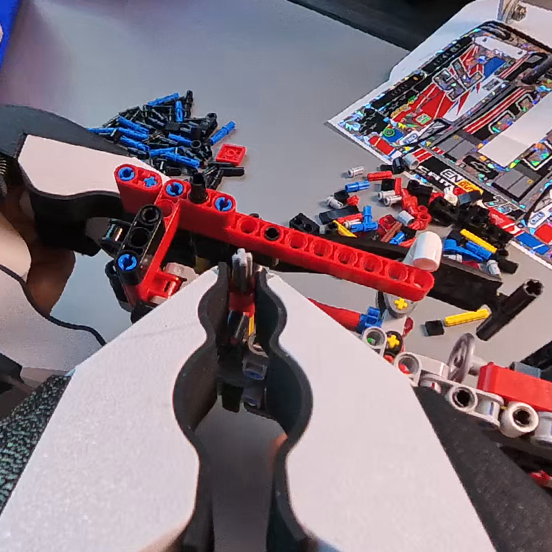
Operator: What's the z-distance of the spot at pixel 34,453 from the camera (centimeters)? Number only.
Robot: 7.7
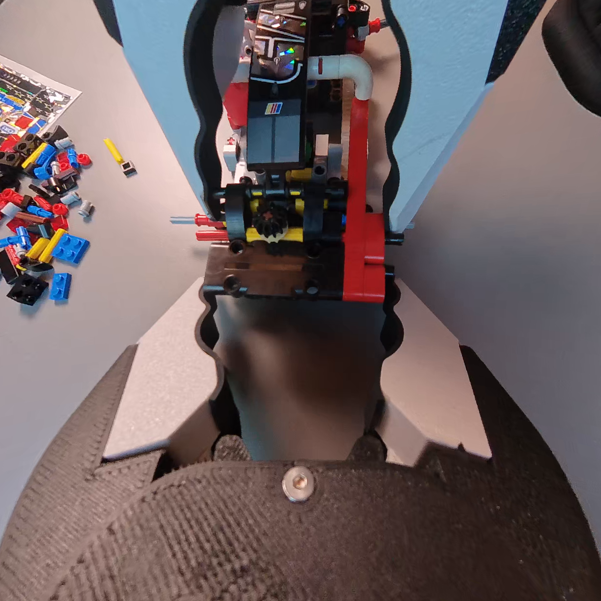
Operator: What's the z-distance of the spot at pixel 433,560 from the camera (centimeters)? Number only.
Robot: 4.1
